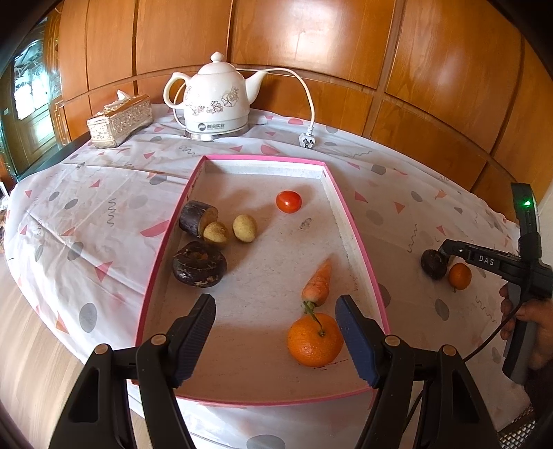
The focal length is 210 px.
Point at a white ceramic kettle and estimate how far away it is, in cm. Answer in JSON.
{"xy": [217, 100], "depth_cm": 34.2}
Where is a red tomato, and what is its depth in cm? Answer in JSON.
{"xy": [289, 201], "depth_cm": 24.4}
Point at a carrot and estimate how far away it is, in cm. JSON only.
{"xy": [315, 290], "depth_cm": 17.1}
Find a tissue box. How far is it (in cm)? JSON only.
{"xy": [129, 114], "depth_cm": 38.4}
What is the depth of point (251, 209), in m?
0.257
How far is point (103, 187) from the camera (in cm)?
27.6
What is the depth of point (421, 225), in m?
0.304
